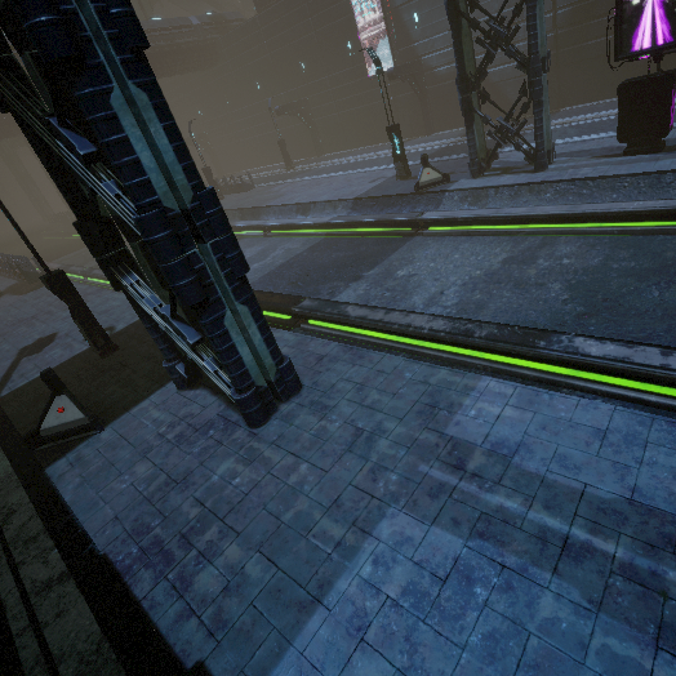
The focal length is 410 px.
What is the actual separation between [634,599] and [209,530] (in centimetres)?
471

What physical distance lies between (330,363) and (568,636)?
543 centimetres

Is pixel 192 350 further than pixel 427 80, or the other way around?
pixel 427 80

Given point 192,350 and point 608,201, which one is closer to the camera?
point 192,350

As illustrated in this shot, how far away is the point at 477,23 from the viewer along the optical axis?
13.0 meters

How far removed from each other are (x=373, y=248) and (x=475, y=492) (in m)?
12.4

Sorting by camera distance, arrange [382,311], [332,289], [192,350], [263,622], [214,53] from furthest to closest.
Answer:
[214,53] > [332,289] > [382,311] > [192,350] > [263,622]

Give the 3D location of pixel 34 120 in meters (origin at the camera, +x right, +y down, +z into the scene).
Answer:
(-4.16, -3.02, 5.89)

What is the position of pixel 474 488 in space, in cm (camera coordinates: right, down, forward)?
(161, 175, 483)

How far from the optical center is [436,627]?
382 centimetres

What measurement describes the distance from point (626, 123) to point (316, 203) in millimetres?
13746

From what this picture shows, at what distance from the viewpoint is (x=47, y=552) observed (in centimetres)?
626

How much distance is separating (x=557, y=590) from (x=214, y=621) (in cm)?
346

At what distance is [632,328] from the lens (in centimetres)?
771

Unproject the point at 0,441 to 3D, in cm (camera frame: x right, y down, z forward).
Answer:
(-718, 219, 954)

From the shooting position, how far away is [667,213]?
10088 mm

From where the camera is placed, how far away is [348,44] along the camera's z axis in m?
30.6

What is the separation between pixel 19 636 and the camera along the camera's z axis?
5260 millimetres

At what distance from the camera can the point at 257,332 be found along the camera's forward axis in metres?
6.71

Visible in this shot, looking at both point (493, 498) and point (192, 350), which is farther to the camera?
point (192, 350)

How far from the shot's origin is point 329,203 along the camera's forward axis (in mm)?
20727

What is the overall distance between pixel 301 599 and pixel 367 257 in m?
12.4

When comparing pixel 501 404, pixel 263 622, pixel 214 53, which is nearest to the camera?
pixel 263 622
